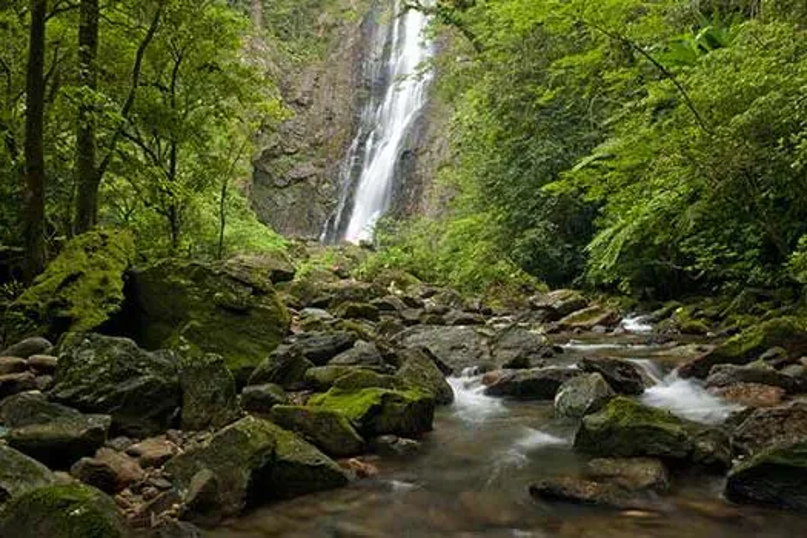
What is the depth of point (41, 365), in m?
6.117
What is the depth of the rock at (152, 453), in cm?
484.8
